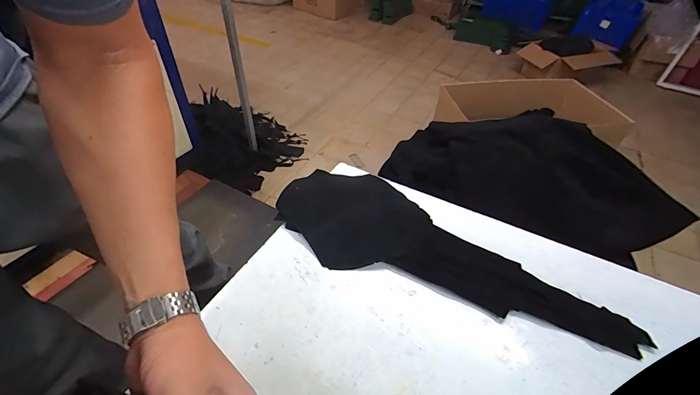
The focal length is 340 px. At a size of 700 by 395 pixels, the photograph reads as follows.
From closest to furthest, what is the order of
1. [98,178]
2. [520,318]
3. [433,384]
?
[98,178], [433,384], [520,318]

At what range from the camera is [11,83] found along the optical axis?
0.360 metres

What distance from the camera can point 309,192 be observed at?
1.801 feet

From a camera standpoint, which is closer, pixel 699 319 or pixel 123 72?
pixel 123 72

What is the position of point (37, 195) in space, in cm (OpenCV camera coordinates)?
(-35.3, -0.2, 37.7)

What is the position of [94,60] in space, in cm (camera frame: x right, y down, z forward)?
(-20.2, -10.7, 26.5)

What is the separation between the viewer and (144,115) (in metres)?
0.284

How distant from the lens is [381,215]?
52.4 centimetres

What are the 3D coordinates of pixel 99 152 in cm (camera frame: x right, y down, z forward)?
(-19.7, -3.5, 26.3)

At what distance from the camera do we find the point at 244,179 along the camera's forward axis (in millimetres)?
1669

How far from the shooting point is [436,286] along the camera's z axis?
45.1 centimetres

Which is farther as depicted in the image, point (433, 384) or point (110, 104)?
point (433, 384)

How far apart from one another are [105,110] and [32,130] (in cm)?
18.8

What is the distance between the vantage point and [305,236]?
0.491 m

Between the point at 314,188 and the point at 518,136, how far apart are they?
613 millimetres

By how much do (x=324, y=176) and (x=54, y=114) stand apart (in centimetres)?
36.9

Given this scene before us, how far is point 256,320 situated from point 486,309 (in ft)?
0.951

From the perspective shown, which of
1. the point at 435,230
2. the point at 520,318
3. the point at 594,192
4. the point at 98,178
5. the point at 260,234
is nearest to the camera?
the point at 98,178

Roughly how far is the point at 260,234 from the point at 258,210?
0.369ft

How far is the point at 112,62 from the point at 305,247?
309 millimetres

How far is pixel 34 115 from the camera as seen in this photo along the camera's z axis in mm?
378

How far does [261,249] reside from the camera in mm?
478

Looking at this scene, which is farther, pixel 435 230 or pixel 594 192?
pixel 594 192
